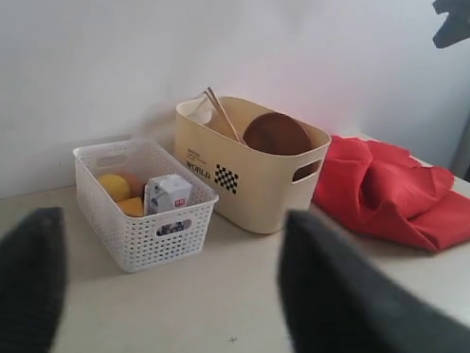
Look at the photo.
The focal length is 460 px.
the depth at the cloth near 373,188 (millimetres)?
It's roughly 805 mm from the lens.
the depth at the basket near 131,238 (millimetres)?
It's roughly 594 mm from the lens.
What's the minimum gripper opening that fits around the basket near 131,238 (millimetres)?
Around 212 mm, I'd say.
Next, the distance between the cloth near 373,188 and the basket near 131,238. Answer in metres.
Around 0.451 m, point to point.
